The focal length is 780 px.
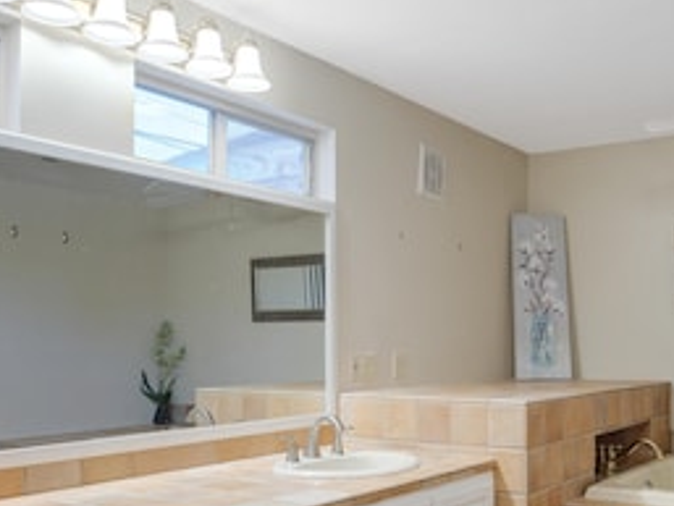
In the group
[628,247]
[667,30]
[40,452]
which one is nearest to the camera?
[40,452]

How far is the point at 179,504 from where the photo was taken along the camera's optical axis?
2.07 meters

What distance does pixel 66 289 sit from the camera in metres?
2.43

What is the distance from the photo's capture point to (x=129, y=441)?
249cm

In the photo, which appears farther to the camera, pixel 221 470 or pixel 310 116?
pixel 310 116

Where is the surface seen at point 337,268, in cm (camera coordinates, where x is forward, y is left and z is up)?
(321, -2, -7)

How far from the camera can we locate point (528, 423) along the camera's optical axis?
8.88ft

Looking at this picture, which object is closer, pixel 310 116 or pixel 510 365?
pixel 310 116

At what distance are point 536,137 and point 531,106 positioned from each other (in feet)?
1.84

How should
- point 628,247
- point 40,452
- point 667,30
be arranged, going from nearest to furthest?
1. point 40,452
2. point 667,30
3. point 628,247

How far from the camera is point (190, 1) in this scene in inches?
110

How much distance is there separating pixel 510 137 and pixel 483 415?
1.92m

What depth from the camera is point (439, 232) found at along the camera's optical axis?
12.5 ft

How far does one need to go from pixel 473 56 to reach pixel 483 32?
9.1 inches

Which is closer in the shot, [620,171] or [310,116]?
[310,116]

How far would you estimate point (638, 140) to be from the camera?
4127 mm

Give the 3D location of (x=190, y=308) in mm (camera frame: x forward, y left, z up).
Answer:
(2692, 460, -190)

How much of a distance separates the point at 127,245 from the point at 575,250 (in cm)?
262

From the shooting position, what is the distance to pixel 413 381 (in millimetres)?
3545

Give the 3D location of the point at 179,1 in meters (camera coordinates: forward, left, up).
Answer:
(2.78, 0.47, 0.79)

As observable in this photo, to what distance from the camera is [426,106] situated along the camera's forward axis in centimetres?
376

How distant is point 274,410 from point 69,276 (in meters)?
0.88

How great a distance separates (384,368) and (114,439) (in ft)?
4.16
